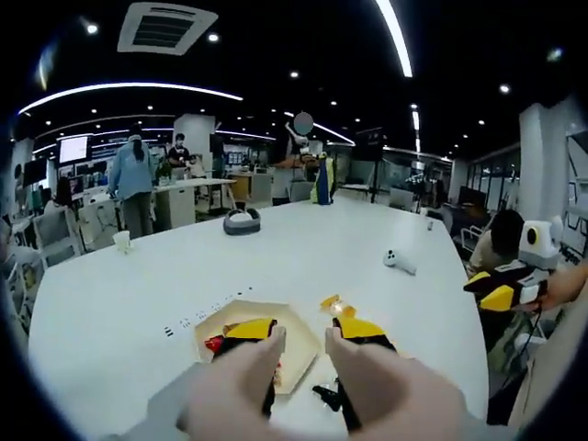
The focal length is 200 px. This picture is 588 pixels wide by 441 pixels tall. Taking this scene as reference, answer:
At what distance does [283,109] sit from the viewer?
462.0 cm

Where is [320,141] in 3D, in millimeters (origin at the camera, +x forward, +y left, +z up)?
(5505, -604, 2610)

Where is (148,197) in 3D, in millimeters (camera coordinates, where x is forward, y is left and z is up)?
(1558, 1593, 309)

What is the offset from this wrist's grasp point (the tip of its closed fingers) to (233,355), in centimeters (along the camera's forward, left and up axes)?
(-6.0, 2.5, -0.2)

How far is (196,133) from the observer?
14.344ft

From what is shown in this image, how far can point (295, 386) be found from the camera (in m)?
0.220

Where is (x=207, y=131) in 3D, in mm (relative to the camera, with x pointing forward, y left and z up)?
(4614, 2671, 2741)

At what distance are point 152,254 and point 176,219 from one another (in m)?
2.100

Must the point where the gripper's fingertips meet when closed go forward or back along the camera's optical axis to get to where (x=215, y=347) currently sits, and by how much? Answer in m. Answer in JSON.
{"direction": "forward", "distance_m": 0.129}

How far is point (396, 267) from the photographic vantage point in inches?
23.76

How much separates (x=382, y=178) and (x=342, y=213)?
15.489ft

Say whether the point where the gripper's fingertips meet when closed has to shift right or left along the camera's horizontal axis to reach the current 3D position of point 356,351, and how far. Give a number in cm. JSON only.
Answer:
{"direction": "right", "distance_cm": 2.6}

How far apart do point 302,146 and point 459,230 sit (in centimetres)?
247.2

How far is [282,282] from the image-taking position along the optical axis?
496 mm

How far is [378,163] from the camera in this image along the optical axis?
5.964ft

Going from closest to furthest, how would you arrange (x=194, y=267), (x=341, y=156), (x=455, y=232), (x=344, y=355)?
(x=344, y=355) → (x=194, y=267) → (x=455, y=232) → (x=341, y=156)

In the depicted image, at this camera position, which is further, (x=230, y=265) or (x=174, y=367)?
(x=230, y=265)

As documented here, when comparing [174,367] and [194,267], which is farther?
[194,267]

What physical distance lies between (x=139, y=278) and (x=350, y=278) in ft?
2.018

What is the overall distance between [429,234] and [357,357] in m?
1.210

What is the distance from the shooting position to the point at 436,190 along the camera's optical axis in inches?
143.26

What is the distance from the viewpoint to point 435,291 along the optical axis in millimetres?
459

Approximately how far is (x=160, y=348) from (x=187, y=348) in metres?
0.057

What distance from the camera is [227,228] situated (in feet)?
2.540

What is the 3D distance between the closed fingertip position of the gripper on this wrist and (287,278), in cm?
40.2

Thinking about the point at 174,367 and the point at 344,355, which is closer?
the point at 344,355

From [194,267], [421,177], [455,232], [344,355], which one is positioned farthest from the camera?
[421,177]
